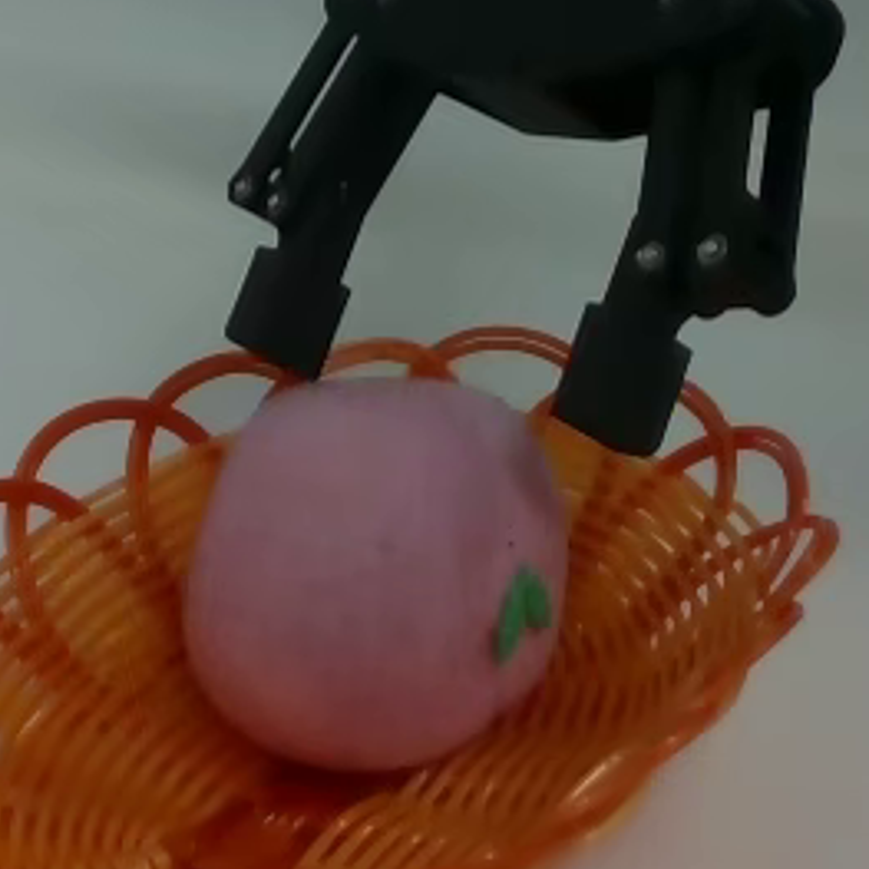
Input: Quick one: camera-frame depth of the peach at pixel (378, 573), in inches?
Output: 11.6 in
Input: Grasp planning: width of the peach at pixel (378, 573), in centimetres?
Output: 5.9 cm
